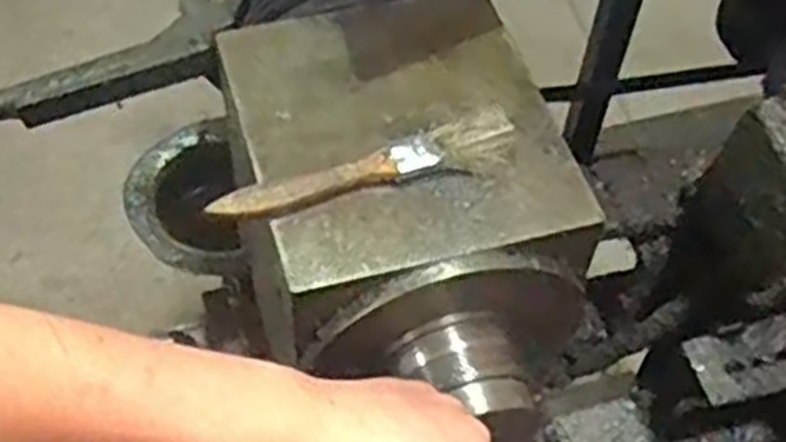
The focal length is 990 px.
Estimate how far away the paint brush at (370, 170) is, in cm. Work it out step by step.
Opposite edges: (215, 217), (510, 122)
True span parallel to the image plane ≈ 14.9 cm
Apparent span = √((510 − 215)² + (217 − 122)²) = 310 px
Depth = focal length × true span / apparent span = 990 × 14.9 / 310 = 47.6 cm
